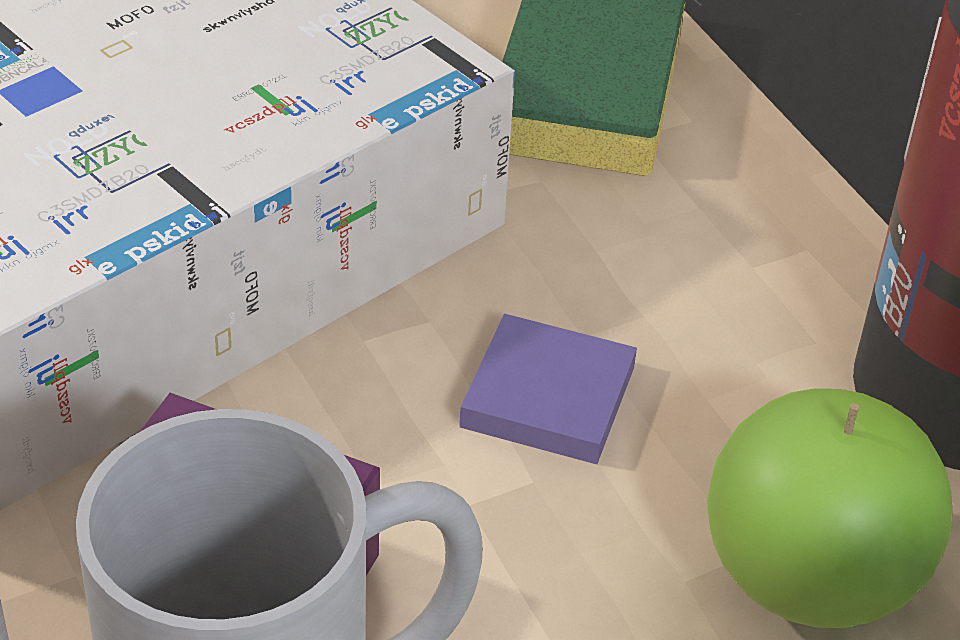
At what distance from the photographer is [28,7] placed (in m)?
0.66

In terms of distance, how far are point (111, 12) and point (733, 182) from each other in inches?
9.30

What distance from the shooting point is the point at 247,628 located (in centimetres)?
43.2

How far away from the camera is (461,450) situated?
24.37 inches

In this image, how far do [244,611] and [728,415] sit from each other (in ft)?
0.61

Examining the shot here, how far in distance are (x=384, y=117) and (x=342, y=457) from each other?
0.19 m

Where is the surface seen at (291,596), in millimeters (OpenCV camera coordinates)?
(-51, 75, 523)

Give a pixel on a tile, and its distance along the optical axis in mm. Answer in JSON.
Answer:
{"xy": [548, 388], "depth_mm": 627}

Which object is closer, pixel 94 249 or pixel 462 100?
pixel 94 249

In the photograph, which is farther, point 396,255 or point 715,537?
point 396,255

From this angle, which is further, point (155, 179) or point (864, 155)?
point (864, 155)

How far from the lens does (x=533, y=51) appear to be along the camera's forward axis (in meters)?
0.73

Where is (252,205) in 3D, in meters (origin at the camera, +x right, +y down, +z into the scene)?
(-0.070, -0.035, 0.595)

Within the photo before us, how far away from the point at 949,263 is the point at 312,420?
20.7cm

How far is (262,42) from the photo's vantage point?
0.66m

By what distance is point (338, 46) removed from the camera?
65.5 cm

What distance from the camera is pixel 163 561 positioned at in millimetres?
505

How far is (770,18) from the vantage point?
2.635 feet
